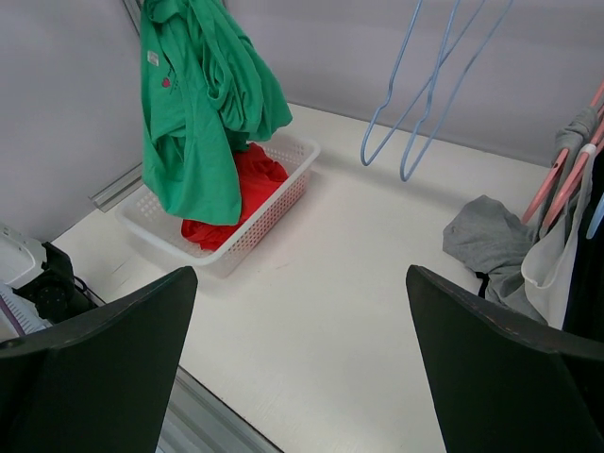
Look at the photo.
Checking the spot at pixel 414,144 against the spot at pixel 411,227, the farther from the camera turns out to be the spot at pixel 414,144.
The spot at pixel 542,172 lies at roughly 73.3 centimeters from the camera.
The image puts the spot at pixel 476,389 at a depth of 9.2 centimeters.
Between the spot at pixel 403,95 and the spot at pixel 41,260, the one that lies farther from the camera is the spot at pixel 403,95.
The range from the camera to the spot at pixel 507,34 is 65.3 centimeters.
